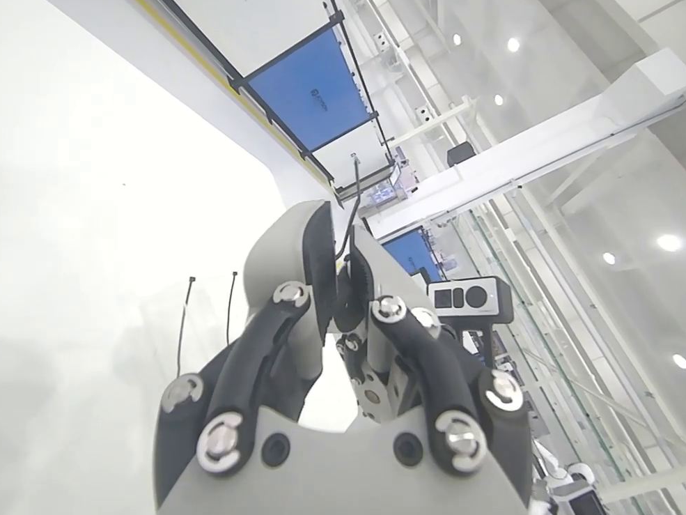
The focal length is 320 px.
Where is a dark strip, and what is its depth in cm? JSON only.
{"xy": [336, 17], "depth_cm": 230.7}
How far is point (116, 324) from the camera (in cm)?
26.4
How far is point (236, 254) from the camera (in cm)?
48.7
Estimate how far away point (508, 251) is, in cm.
501.1
